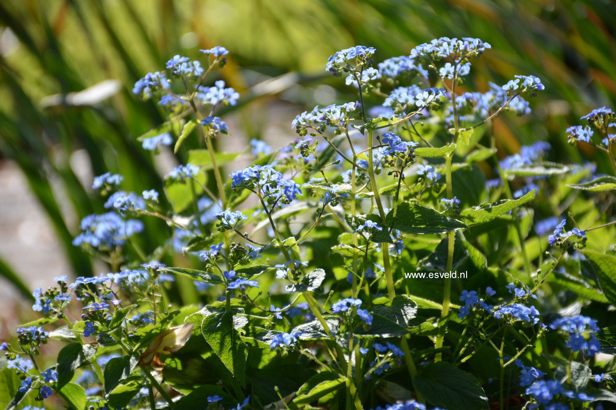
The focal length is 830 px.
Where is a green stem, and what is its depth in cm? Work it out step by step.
Location: (449, 268)
Edge pixels: (439, 359), (454, 78)
Size in the image = √((454 − 439)² + (359 − 78)²) = 281 px
True size ≈ 22.2 cm
Distance from the camera = focal length × true size / size in the image = 830 × 22.2 / 281 = 65.6 cm
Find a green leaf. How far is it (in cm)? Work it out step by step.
Location: (421, 220)
Edge pixels: (387, 215), (467, 226)
Size in the image = √((467 − 387)² + (226 − 215)²) = 81 px
True size ≈ 6.0 cm
Distance from the camera = focal length × true size / size in the image = 830 × 6.0 / 81 = 61.5 cm
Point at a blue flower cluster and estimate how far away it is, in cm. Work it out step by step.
Location: (450, 48)
Edge pixels: (411, 51), (491, 46)
Size in the image = √((491 − 411)² + (51 − 46)²) = 80 px
True size ≈ 6.4 cm
Distance from the camera = focal length × true size / size in the image = 830 × 6.4 / 80 = 66.4 cm
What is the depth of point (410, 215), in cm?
62.0
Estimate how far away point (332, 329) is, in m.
0.623
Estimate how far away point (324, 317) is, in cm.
63.1
